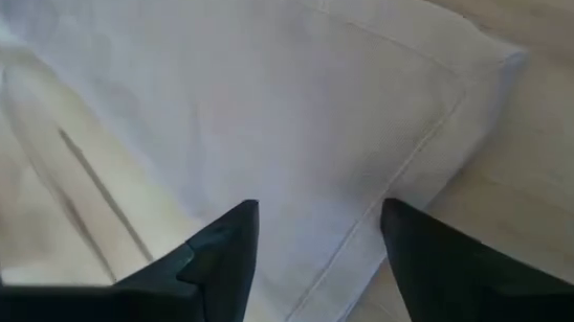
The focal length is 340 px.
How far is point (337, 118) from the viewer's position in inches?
4.75

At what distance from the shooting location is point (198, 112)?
0.157 m

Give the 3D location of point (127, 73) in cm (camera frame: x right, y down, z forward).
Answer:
(-8.6, -4.7, 18.5)

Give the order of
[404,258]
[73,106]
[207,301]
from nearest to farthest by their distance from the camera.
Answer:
1. [207,301]
2. [404,258]
3. [73,106]

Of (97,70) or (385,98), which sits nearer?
(385,98)

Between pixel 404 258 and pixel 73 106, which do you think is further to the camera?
pixel 73 106

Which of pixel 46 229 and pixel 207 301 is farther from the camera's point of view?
pixel 46 229

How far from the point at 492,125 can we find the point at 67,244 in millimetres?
242

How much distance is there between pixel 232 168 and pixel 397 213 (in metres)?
0.077

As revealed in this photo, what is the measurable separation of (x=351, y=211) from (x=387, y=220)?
19 mm

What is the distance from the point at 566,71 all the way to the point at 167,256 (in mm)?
108

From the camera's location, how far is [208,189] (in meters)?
0.154

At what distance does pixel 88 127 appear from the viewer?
0.206 meters

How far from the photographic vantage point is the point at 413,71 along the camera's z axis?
10.7cm

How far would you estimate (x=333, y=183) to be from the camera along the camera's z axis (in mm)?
122

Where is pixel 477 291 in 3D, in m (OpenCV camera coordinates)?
(0.034, 0.023, 0.060)

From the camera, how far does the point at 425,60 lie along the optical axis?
4.13 inches

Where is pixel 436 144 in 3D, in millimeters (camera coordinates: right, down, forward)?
(46, -5, 103)

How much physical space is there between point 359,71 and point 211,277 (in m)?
0.085

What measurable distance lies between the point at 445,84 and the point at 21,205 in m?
0.292

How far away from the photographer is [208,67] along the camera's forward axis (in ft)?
0.503

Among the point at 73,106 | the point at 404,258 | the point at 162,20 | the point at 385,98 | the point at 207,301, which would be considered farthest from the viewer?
the point at 73,106

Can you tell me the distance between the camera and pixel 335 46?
0.121 metres
